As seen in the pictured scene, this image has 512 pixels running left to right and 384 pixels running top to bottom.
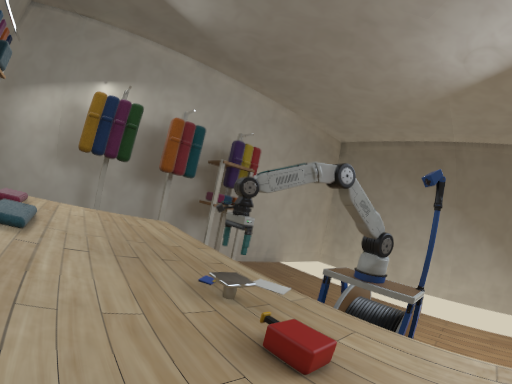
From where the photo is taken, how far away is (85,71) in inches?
104.12

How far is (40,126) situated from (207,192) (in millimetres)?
2575

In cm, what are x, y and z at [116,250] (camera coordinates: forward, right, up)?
(90.3, -56.1, -23.5)

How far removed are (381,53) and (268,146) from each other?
9.014 feet

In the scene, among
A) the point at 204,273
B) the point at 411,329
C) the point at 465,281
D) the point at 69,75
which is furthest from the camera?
the point at 465,281

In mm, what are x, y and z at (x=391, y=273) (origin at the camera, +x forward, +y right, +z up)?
(4704, 2873, -1728)

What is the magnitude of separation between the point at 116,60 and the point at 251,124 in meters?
2.554

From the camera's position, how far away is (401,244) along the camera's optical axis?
4.682 meters

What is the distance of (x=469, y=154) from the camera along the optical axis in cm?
380.7

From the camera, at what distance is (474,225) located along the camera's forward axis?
3.550 m

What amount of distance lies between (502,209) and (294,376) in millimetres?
5257

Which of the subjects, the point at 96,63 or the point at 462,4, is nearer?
the point at 462,4

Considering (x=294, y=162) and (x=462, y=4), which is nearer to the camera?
(x=462, y=4)

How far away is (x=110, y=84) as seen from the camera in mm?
2907

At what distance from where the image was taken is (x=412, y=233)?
454.3 centimetres

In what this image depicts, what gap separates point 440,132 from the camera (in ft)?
12.969

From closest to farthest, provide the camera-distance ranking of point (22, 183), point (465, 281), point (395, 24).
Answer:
1. point (395, 24)
2. point (22, 183)
3. point (465, 281)

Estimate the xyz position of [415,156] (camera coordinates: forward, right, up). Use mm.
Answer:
(4761, 3460, 770)

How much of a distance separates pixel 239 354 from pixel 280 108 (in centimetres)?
492.3

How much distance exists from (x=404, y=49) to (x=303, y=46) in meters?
1.255

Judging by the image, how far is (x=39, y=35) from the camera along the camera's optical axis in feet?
6.843

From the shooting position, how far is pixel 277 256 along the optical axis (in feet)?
17.194

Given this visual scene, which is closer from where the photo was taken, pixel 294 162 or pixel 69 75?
pixel 69 75
